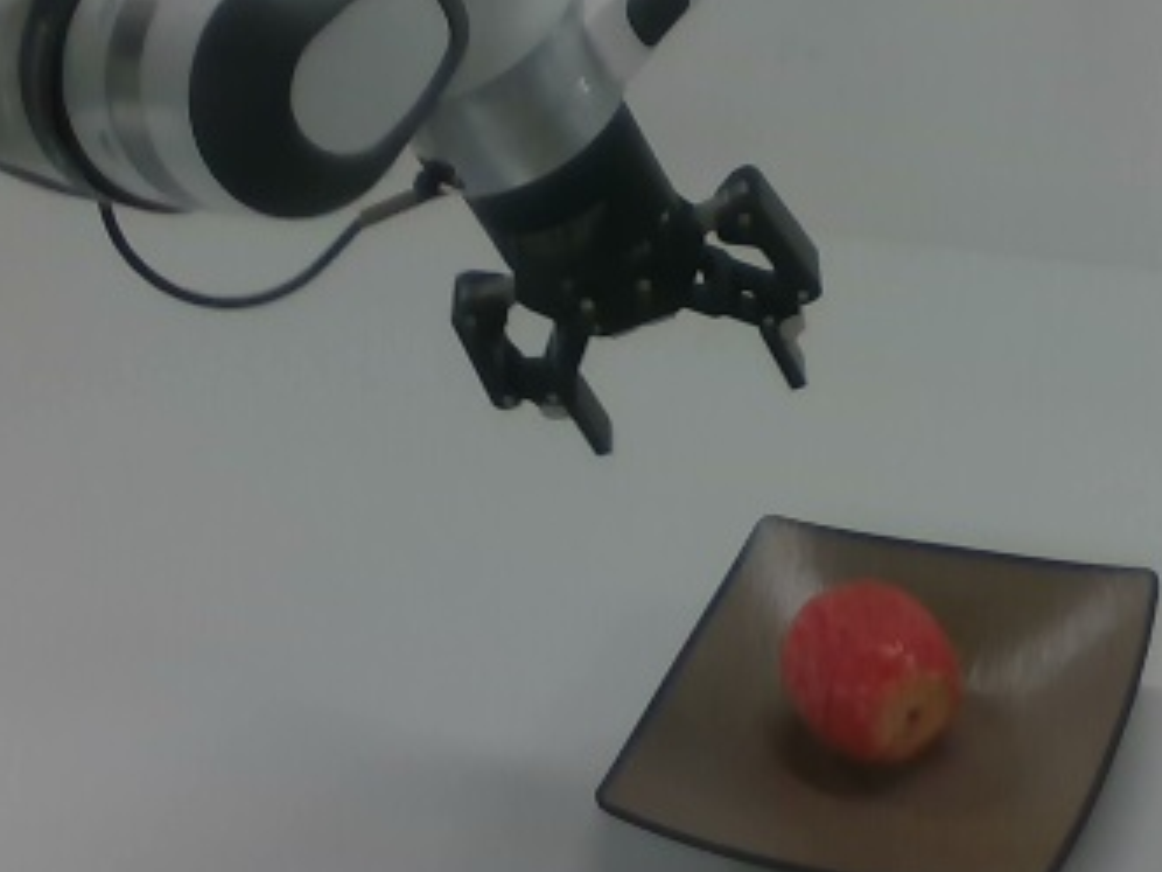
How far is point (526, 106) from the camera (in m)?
0.777
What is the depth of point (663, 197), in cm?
84.3
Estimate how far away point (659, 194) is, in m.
0.841
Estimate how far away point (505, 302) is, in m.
0.885
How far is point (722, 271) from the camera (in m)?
0.883
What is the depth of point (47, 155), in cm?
75.2
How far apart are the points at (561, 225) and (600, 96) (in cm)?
5.4
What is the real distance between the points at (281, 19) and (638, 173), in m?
0.193
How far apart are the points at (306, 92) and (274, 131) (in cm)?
1.6
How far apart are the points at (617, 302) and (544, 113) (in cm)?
12.1
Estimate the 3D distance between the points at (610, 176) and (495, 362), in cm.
11.9
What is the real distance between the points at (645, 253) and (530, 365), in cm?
8.9
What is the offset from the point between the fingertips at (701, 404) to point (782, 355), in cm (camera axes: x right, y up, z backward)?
3.3, 2.2, 3.3
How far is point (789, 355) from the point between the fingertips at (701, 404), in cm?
5.4
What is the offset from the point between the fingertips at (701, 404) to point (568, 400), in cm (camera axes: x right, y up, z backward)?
-5.8, 0.2, 1.7
